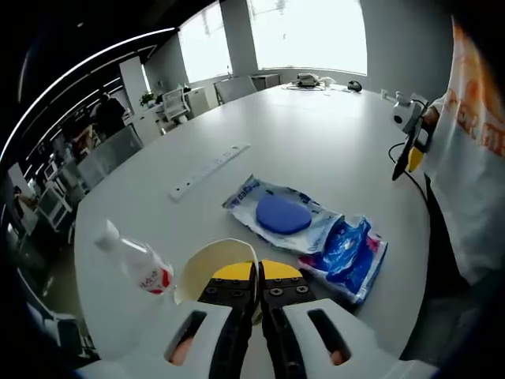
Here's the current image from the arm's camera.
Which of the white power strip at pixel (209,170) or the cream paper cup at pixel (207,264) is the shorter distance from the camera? cream paper cup
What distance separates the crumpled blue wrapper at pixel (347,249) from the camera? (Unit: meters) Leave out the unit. 0.210
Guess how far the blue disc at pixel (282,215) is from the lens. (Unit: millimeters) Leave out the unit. 297
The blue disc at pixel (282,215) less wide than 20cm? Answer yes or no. Yes
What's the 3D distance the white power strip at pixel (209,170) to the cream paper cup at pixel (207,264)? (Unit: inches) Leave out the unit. 14.8
